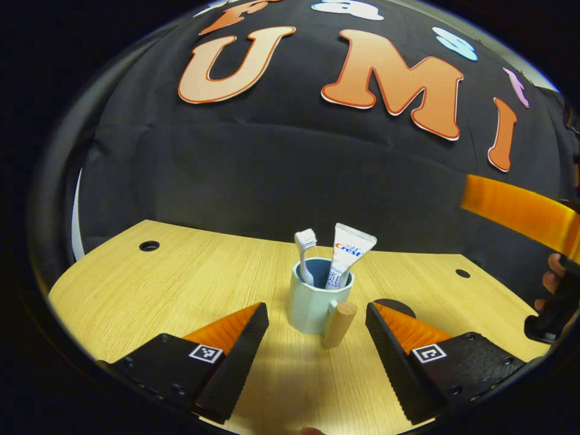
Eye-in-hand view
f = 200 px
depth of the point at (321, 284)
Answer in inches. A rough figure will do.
Around 11 in.
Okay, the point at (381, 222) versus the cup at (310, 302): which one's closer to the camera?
The cup at (310, 302).
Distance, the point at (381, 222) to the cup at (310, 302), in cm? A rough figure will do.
I'd say 36 cm.
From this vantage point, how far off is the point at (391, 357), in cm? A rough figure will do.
It's roughly 7 cm from the lens.
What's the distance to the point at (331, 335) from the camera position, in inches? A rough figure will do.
7 in.
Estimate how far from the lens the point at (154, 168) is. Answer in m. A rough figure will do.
Its depth is about 0.44 m.
